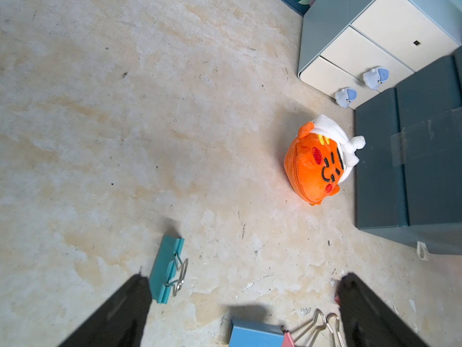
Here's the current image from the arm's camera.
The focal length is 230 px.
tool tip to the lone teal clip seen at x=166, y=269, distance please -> Roughly 14.8 cm.
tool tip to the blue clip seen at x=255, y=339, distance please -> Roughly 17.5 cm.
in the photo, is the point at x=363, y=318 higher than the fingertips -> No.
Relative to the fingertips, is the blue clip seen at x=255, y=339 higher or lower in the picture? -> Lower.
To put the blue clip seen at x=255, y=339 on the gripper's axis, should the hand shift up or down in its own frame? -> Down.
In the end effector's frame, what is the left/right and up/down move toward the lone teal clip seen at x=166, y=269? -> Left by 7.5 cm, then down by 9.7 cm.
